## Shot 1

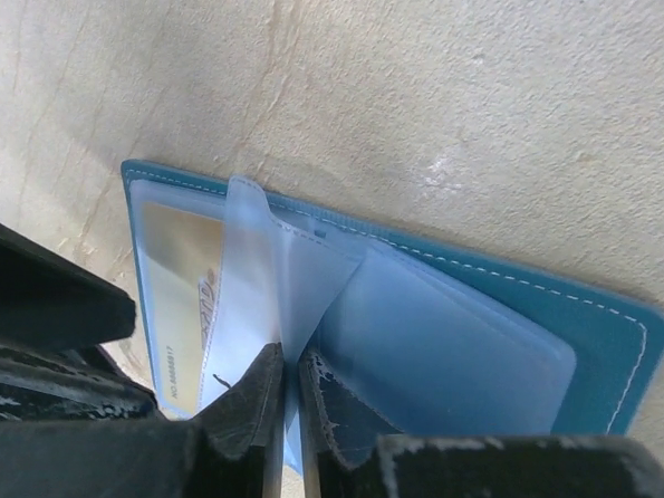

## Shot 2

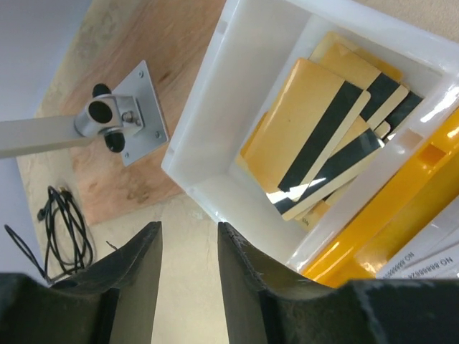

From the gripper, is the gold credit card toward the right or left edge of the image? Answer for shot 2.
right
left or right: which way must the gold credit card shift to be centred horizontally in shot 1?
right
